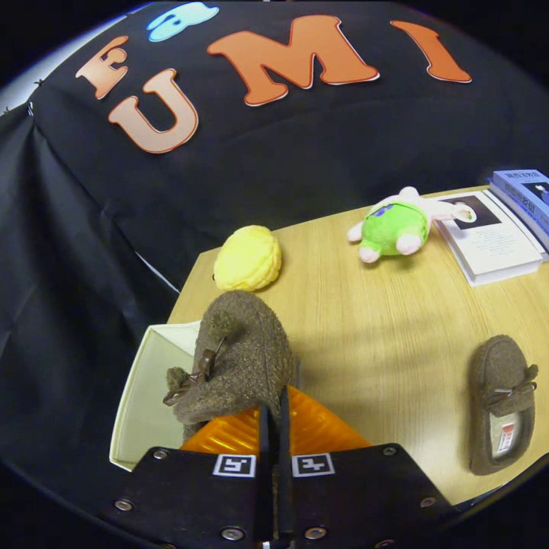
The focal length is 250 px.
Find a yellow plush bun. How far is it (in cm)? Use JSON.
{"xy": [249, 256], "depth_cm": 50.0}
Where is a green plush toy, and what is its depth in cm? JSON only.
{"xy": [392, 231], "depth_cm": 37.5}
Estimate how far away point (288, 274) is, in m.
0.554
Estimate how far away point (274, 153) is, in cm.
60.2
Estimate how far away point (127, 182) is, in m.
0.729
